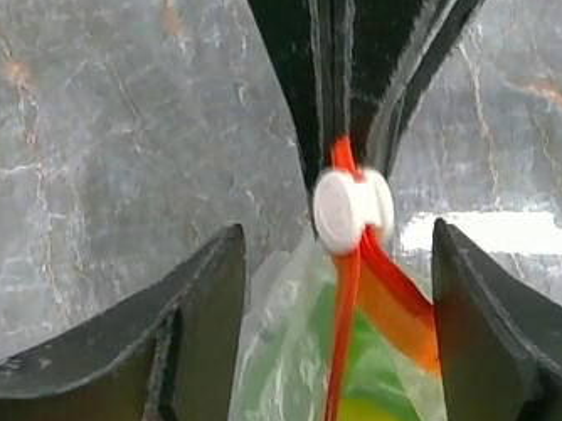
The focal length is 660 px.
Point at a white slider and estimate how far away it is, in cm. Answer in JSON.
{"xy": [347, 206], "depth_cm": 12.4}
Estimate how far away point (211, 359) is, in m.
0.11
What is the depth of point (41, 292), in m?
0.37
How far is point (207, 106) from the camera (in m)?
0.39
